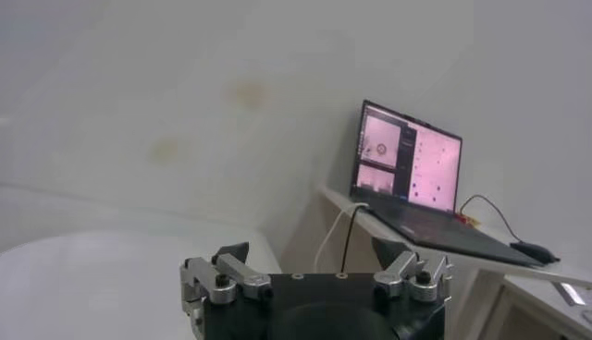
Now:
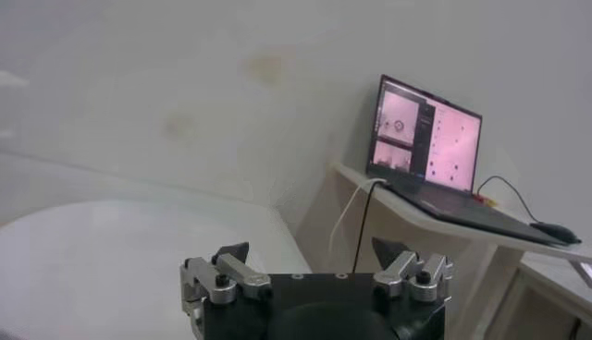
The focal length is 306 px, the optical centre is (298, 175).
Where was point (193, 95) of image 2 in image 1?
[178, 121]
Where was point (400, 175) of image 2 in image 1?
[382, 198]
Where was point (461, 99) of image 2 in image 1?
[441, 121]
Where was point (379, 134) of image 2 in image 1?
[362, 157]
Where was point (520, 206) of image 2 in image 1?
[502, 224]
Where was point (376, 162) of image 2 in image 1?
[359, 185]
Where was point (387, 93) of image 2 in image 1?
[369, 118]
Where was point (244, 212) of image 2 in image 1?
[229, 236]
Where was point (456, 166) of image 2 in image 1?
[438, 187]
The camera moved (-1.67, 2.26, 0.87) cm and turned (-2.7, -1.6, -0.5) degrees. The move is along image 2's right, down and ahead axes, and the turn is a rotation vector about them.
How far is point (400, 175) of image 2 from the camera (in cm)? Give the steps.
In image 1: (382, 198)
Lens distortion: small
Corrected for the turn = (382, 198) rotated by (2.7, 1.6, 0.5) degrees = (391, 184)
Parallax in x = 391 - 400 = -9 px, too small to triangulate
Depth by eye ≈ 75.3 cm
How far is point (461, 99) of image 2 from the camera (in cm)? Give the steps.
In image 1: (441, 121)
Lens distortion: small
Corrected for the turn = (441, 121) rotated by (2.7, 1.6, 0.5) degrees = (454, 106)
Parallax in x = 454 - 461 = -7 px, too small to triangulate
Depth by eye ≈ 87.6 cm
